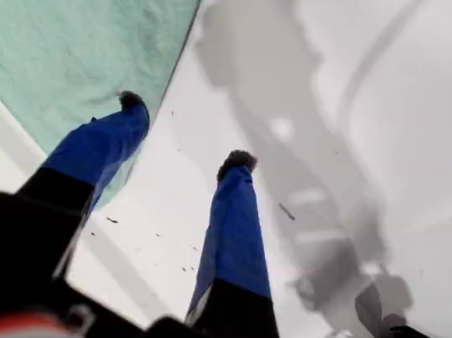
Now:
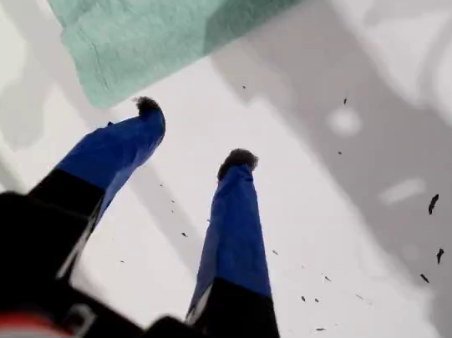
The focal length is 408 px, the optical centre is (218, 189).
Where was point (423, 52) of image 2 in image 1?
[191, 57]
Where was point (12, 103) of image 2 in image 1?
out of view
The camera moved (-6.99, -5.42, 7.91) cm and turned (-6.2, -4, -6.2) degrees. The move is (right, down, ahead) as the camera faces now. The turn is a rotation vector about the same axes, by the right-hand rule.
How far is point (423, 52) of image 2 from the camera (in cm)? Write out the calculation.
Same point in image 1: (191, 57)
Lens distortion: small
Without the rotation = (191, 57) rotated by (6.2, 4, 6.2) degrees = (236, 6)
Disparity in x = 236 - 423 = -187 px
Pixels from centre = 236 - 218 = 18 px
Depth = (focal length × move right - pixels from centre × move ahead) / disparity = (408 × (-6.99) - 18 × 7.91) / (-187) = (-2851.92 - 142.38) / (-187) = -2994.3 / (-187) = 16.0 cm
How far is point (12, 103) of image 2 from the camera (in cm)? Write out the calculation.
Same point in image 1: out of view, so can't triangulate
Depth by eye ≈ 32.9 cm
